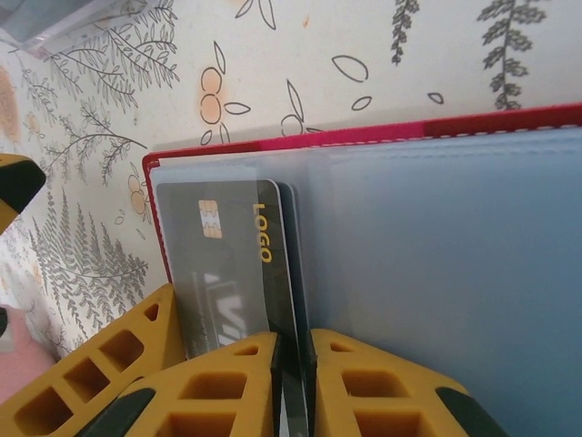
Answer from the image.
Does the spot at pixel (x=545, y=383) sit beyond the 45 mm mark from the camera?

Yes.

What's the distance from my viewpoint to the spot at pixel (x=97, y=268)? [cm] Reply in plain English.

From the viewpoint of this photo, the spot at pixel (x=97, y=268) is 19.1 cm away.

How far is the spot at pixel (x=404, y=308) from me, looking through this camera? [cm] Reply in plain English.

The depth of the spot at pixel (x=404, y=308) is 7.7 cm.

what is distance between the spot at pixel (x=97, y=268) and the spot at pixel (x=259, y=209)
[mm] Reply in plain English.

The actual distance between the spot at pixel (x=97, y=268) and the spot at pixel (x=259, y=209) is close to 141 mm.

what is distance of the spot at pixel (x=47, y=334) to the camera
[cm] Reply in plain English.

The spot at pixel (x=47, y=334) is at a depth of 28.5 cm.

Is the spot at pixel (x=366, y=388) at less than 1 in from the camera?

No.

